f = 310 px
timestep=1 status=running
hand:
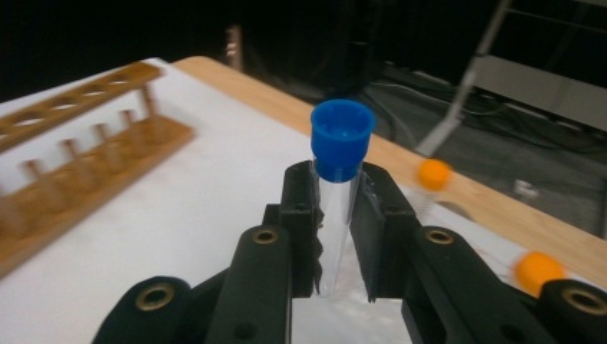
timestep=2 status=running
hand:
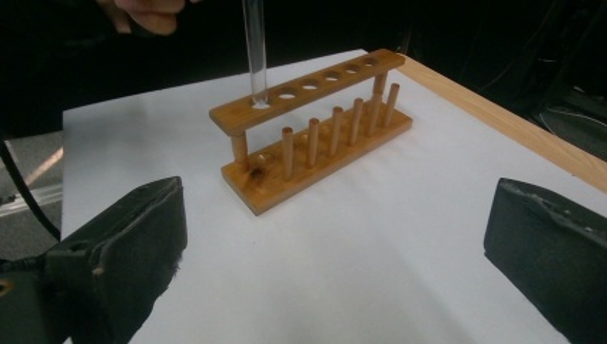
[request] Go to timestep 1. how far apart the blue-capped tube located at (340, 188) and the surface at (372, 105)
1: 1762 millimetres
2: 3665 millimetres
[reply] 1
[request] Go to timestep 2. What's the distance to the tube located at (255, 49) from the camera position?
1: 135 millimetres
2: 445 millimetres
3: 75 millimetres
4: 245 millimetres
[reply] 4
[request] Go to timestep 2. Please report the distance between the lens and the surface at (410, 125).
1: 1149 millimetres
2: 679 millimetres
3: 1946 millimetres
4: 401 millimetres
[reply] 4
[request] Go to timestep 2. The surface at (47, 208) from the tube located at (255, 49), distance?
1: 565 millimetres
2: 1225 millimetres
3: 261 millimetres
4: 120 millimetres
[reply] 2
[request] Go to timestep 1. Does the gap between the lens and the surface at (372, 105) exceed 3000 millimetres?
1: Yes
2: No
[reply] 2
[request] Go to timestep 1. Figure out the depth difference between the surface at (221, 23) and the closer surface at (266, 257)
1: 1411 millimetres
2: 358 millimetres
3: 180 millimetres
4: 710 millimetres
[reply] 1
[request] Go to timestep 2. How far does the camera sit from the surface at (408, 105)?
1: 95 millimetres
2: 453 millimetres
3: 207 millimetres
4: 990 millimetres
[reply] 2
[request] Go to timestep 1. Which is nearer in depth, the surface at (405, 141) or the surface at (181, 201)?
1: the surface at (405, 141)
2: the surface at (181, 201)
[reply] 2
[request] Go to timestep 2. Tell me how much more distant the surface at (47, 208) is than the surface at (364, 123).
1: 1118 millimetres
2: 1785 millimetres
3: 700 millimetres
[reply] 3
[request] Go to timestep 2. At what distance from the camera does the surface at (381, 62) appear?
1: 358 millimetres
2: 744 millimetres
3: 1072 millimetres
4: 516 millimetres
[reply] 1
